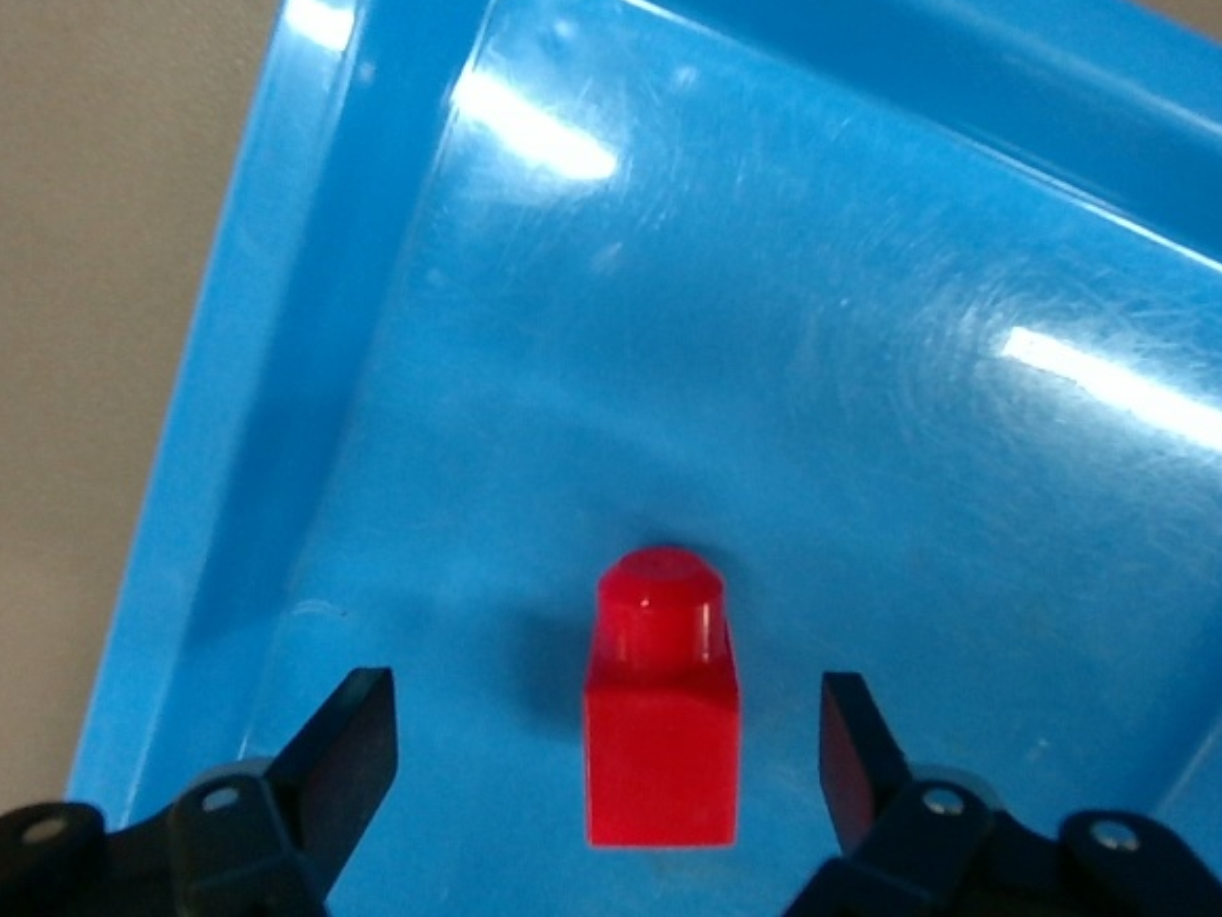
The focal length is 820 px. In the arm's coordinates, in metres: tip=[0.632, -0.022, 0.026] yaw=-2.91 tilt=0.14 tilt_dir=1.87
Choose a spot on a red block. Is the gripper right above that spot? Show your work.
Red block: at (662, 694)
Spot straight below the gripper: (606, 729)
Error right in the image ~ 0.011 m
Error up in the image ~ 0.014 m
Image right, in the arm's axes = (cos(yaw), sin(yaw)) = (cos(-2.91), sin(-2.91)) = (-0.973, -0.230)
Image up, in the arm's axes = (-sin(yaw), cos(yaw)) = (0.230, -0.973)
Move = error right * image right + error up * image up = 0.011 * (-0.973, -0.230) + 0.014 * (0.230, -0.973) = (-0.007, -0.016) m
Target = tip + move = (0.632, -0.022) + (-0.007, -0.016) = (0.625, -0.038) m
Length of the move = sqrt((-0.007)**2 + (-0.016)**2) = 0.017 m
Lined up (within 0.02 m)? 0.017 < 0.02, so yes
